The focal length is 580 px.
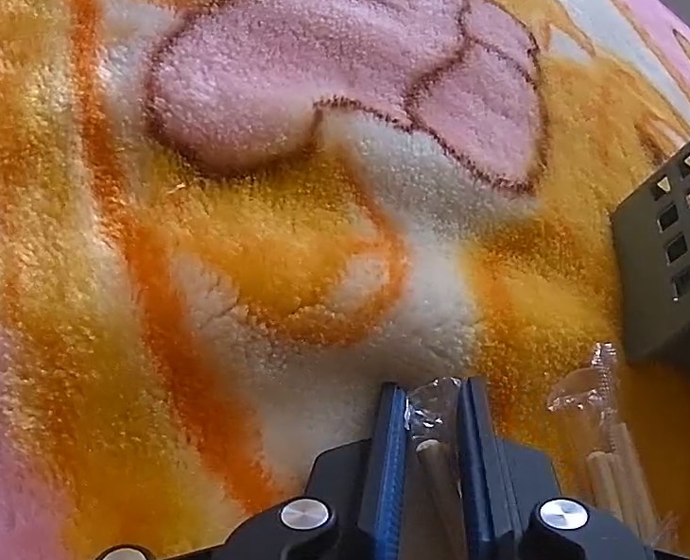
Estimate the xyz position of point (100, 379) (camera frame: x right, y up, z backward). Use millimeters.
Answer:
(-42, -17, -93)

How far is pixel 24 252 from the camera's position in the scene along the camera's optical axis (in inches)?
3.81

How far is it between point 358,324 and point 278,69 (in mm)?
75

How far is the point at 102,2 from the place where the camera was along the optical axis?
0.134m

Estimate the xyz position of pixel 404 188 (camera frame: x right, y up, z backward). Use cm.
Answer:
(1.5, 2.4, -14.9)

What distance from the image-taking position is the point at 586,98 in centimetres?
23.6

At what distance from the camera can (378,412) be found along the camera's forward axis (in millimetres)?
112

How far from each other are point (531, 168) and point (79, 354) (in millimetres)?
149

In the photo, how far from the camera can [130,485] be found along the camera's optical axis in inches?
3.42

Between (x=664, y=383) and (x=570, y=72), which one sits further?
(x=570, y=72)

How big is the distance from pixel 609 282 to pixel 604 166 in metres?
0.063

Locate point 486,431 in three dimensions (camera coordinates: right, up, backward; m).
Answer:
(0.024, -0.027, -0.098)

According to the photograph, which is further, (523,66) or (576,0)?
(576,0)

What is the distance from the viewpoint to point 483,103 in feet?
0.626

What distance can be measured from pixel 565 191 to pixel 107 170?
0.145 m

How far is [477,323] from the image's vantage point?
0.138 meters

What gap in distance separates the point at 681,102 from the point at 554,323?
260 mm

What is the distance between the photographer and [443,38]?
202mm

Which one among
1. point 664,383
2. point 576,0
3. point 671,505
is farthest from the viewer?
point 576,0

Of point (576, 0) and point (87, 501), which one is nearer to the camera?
point (87, 501)

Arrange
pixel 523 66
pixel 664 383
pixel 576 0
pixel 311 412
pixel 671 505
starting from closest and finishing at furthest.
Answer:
pixel 311 412 → pixel 671 505 → pixel 664 383 → pixel 523 66 → pixel 576 0

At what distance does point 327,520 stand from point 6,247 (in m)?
0.074

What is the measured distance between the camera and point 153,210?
114 mm
